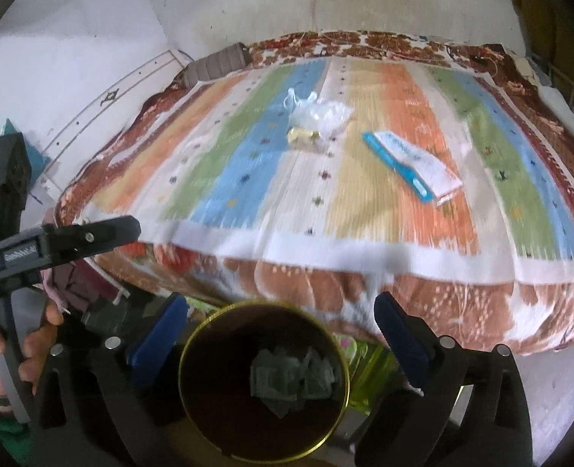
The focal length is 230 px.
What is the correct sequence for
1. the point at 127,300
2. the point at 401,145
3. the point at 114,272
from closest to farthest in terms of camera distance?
the point at 401,145 → the point at 114,272 → the point at 127,300

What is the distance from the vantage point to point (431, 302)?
0.23m

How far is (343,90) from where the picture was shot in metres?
0.54

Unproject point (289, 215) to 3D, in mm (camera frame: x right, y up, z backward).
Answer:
(3, 24, -322)

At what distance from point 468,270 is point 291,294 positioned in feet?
0.77

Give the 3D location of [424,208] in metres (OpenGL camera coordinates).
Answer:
(0.191, 0.033, -0.283)

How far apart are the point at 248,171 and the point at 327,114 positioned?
0.578 feet

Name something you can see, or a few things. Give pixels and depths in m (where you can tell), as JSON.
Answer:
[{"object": "blue-and-white packet", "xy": [412, 162], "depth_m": 0.326}, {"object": "grey pillow", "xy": [214, 64], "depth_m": 0.948}, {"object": "yellowish wrapper", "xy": [302, 135], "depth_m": 0.396}, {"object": "striped cloth", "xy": [358, 202], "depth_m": 0.314}, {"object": "clear plastic bag", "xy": [324, 115]}]

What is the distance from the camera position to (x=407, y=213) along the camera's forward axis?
0.28 m

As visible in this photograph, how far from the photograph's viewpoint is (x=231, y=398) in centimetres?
35.6

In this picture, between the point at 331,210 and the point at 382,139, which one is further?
the point at 382,139

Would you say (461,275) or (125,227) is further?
(461,275)

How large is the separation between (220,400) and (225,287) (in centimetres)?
21.7

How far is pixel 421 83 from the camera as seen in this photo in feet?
1.68

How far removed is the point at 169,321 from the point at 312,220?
0.798ft

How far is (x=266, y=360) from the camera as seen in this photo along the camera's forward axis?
43.0 centimetres

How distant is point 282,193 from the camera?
35.3cm

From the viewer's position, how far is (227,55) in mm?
943
